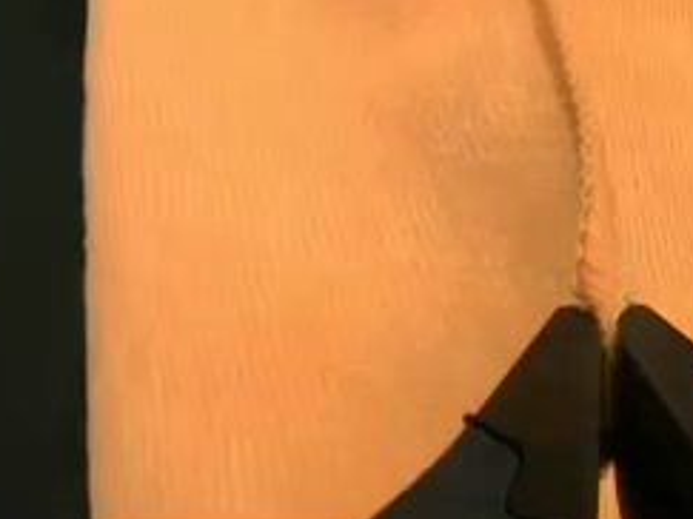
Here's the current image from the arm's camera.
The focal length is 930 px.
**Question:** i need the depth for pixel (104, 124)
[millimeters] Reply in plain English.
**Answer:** From the lens, pixel (104, 124) is about 197 mm away.

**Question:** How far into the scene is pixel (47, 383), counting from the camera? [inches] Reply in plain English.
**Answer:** The estimated depth of pixel (47, 383) from the camera is 7.0 in.

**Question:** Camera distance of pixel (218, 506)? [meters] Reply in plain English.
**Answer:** From where the picture was taken, pixel (218, 506) is about 0.163 m away.

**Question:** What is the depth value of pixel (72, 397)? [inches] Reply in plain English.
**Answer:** The estimated depth of pixel (72, 397) from the camera is 7.0 in.

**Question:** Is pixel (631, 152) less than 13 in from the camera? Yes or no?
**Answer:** yes

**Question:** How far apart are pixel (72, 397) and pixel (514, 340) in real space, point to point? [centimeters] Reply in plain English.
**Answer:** Straight-line distance, pixel (72, 397) to pixel (514, 340): 8.0 cm.

